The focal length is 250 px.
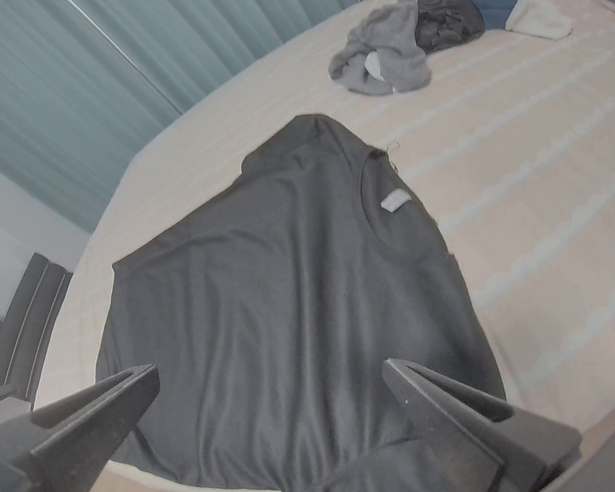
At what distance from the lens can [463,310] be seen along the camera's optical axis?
0.605 ft

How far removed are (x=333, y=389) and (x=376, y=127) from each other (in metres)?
0.344

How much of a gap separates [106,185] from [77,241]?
0.838 m

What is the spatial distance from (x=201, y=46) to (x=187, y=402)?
167.3 centimetres

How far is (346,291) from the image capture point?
0.242 metres

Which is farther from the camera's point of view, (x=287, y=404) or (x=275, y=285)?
(x=275, y=285)

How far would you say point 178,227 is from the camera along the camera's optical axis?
1.473 feet

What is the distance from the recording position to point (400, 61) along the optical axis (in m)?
0.339

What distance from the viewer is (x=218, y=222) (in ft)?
1.292

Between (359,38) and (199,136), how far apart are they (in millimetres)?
569

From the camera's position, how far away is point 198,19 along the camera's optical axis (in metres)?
0.997

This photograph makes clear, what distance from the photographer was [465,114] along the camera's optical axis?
0.291 metres

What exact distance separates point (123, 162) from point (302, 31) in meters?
1.576

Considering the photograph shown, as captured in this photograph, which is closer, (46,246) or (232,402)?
(232,402)

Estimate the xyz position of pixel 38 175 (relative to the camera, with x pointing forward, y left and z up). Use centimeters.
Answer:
(133.9, 228.1, 62.1)

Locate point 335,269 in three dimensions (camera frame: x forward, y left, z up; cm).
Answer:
(26.0, -2.9, -2.4)

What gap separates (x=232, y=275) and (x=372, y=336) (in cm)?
19.3

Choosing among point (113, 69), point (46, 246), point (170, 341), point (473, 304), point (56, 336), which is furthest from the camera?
point (46, 246)

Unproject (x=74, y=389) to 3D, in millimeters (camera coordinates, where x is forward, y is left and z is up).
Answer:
(347, 486, -319)

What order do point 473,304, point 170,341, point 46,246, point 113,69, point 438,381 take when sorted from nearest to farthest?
point 438,381, point 473,304, point 170,341, point 113,69, point 46,246

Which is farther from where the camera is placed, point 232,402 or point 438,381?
point 232,402

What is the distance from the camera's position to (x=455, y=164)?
0.864ft

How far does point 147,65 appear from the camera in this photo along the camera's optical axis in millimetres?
1103
